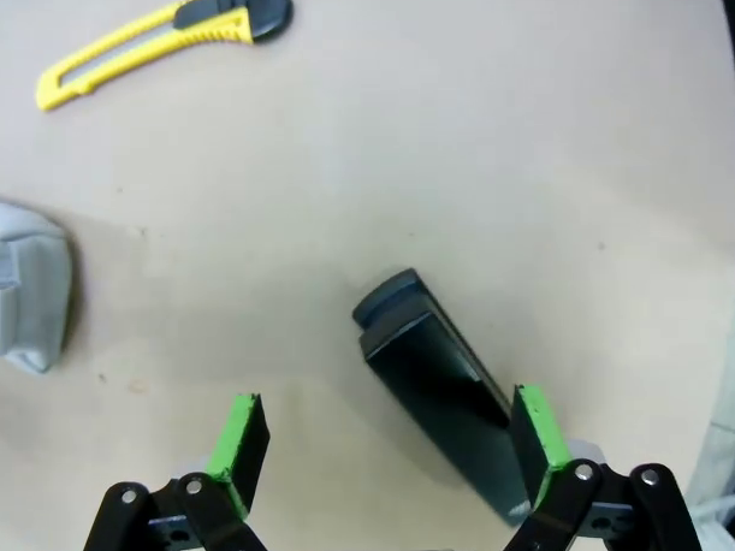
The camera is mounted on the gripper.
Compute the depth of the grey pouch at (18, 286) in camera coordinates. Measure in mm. 145
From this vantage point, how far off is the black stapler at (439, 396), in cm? 14.1
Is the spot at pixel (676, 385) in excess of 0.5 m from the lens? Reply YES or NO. NO
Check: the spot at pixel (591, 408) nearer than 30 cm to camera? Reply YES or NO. YES
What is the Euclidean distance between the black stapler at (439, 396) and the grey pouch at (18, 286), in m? 0.177
